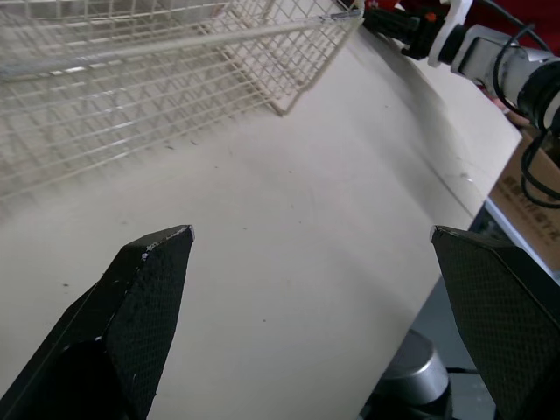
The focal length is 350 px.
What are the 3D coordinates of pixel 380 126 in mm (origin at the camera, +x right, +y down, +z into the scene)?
(105, -90, 372)

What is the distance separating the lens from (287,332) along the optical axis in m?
0.210

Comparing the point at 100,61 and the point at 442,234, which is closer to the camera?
the point at 442,234

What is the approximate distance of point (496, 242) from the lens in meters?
0.079

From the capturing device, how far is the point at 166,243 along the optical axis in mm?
82

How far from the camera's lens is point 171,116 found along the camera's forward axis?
9.60 inches

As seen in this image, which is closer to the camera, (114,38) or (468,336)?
(468,336)

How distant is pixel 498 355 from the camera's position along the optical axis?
0.234 ft

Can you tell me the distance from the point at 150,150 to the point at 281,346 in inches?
5.81

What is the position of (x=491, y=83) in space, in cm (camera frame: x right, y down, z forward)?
(24.7, -14.9, 40.5)

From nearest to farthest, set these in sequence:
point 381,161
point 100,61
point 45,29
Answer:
point 100,61 < point 45,29 < point 381,161

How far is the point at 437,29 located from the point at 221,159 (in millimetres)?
339

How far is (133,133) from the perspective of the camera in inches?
8.77

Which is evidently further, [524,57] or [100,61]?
[524,57]

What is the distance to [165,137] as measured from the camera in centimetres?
23.3

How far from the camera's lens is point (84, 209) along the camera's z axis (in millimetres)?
187

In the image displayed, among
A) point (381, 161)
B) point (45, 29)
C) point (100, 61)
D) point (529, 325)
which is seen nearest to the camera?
point (529, 325)

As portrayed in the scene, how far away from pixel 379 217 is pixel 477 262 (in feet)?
0.744

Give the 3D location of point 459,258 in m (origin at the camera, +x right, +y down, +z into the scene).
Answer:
(0.045, 0.012, 0.087)

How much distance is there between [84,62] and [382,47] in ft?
1.397

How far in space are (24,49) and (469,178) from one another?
0.446 m

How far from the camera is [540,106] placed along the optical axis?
34.8 centimetres
